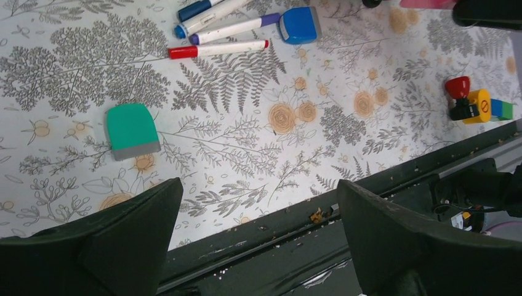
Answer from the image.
How far is it from the fingertips to the green eraser at x=131, y=127?
Answer:
16.9 cm
